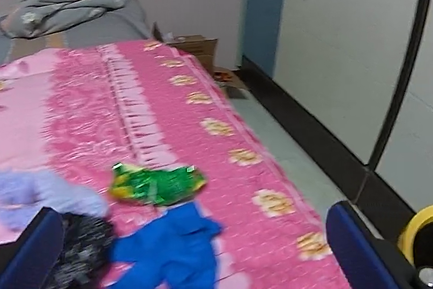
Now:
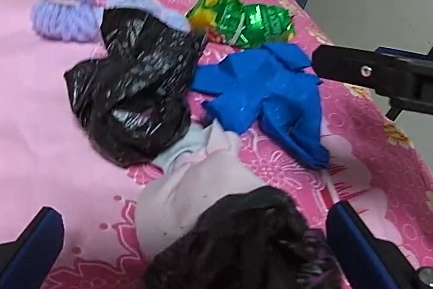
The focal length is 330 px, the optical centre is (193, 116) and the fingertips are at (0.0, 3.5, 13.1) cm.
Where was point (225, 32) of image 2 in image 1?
[142, 197]
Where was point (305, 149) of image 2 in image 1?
out of view
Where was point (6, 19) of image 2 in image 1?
out of view
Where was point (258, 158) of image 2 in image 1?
out of view
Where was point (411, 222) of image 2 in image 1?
out of view
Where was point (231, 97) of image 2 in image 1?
[138, 268]
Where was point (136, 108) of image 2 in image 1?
out of view
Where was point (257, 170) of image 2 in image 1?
out of view
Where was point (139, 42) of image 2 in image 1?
[66, 236]
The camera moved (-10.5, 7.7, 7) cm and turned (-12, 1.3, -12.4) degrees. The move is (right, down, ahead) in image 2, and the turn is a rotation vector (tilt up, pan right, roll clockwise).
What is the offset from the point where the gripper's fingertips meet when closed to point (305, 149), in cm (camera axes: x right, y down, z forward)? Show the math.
In image 1: out of view, so can't triangulate
Depth by eye ~ 20.5 cm
Right of the camera ~ 7.2 cm
Down from the camera ~ 2.2 cm
From the fingertips = (right, down, depth) - fingertips = (7.2, 2.2, 20.5) - (0.0, 3.5, 13.1) = (7.2, -1.3, 7.4) cm
Between the fingers? no
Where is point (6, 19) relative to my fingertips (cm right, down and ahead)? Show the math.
In image 1: out of view, so can't triangulate
Depth by eye ~ 26.0 cm
Right of the camera ~ -17.3 cm
Down from the camera ~ -8.9 cm
From the fingertips = (right, down, depth) - fingertips = (-17.3, -8.9, 26.0) - (0.0, 3.5, 13.1) = (-17.3, -12.4, 12.9) cm
Between the fingers? no
